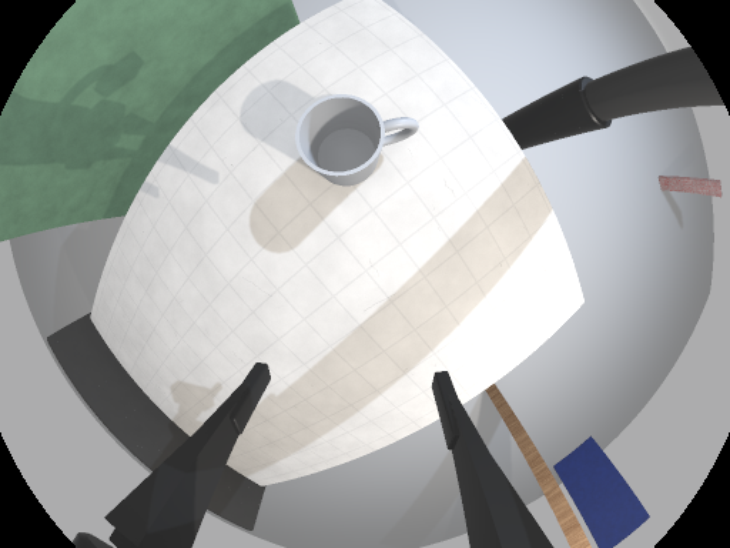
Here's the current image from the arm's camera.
In camera coordinates, the mug near (347, 137) has a depth of 24 cm.
Pixel (602, 314) appears at a camera distance of 106 cm.
Between pixel (168, 406) and pixel (459, 177), the one more in the foreground is pixel (459, 177).
In camera coordinates, pixel (294, 224) has a depth of 27 cm.
Pixel (545, 263) lies at roughly 28 cm from the camera.
